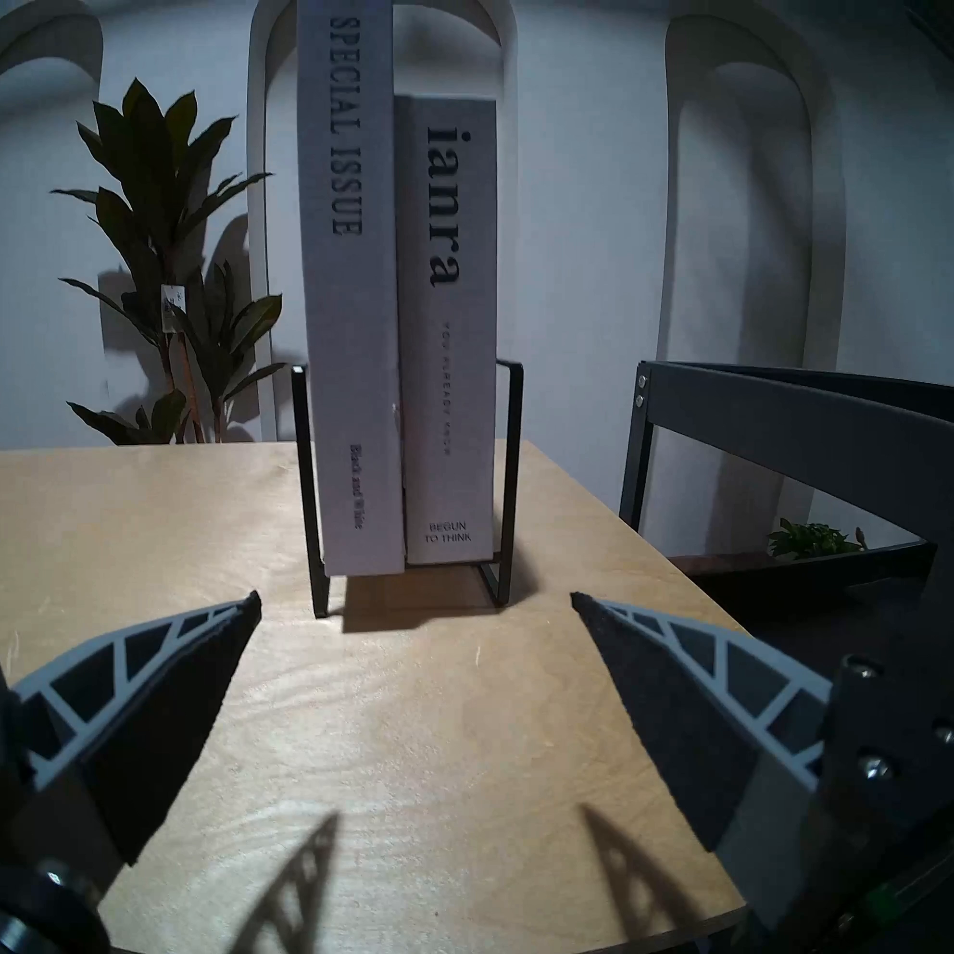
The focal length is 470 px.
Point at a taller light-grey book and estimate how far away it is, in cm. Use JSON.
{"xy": [346, 187], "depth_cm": 18.5}
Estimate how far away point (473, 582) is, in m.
0.30
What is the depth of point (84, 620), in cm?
25.2
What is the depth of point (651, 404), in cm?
44.3
